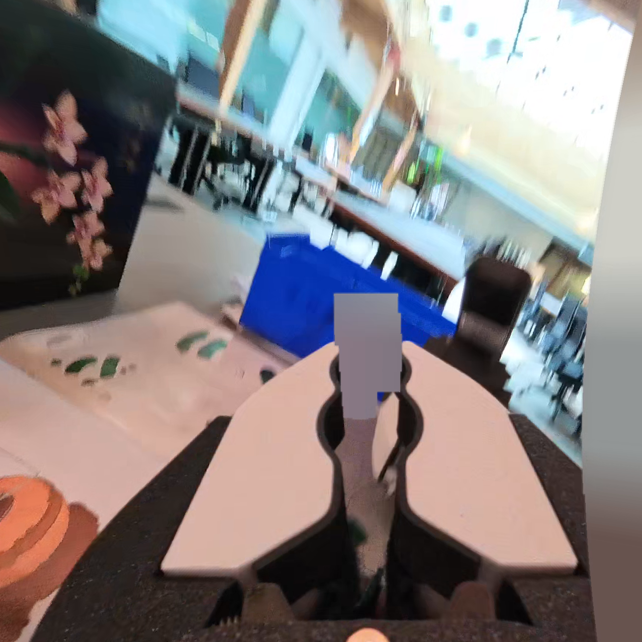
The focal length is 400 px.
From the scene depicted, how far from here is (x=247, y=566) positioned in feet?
0.199

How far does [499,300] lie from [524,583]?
251 mm

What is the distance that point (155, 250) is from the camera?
555 millimetres

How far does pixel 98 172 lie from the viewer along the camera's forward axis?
1.078 feet

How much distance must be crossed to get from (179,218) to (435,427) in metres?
0.717

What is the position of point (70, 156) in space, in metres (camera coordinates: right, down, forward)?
(-0.160, -0.103, 0.303)

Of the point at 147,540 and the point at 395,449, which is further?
the point at 395,449

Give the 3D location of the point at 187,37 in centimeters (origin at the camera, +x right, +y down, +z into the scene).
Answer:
(-141.3, -305.7, 515.3)

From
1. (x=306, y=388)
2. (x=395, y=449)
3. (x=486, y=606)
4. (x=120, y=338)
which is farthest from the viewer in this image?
(x=120, y=338)

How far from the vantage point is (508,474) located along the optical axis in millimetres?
71

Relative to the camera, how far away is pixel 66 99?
283mm

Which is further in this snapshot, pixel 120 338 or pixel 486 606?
pixel 120 338

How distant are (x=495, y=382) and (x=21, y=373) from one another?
0.319m

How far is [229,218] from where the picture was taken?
3.858m

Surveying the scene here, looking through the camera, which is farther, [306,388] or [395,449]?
[395,449]

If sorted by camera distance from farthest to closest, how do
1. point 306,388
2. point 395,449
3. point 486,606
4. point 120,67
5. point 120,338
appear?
point 120,338 → point 120,67 → point 395,449 → point 306,388 → point 486,606

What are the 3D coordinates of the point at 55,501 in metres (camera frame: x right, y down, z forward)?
(-0.127, 0.089, 0.202)

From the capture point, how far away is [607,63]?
14.050ft

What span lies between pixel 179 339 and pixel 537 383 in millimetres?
4111

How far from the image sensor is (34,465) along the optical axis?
0.706 feet

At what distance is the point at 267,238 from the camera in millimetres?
420

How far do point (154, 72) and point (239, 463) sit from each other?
1.102ft

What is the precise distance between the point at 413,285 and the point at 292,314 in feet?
6.108
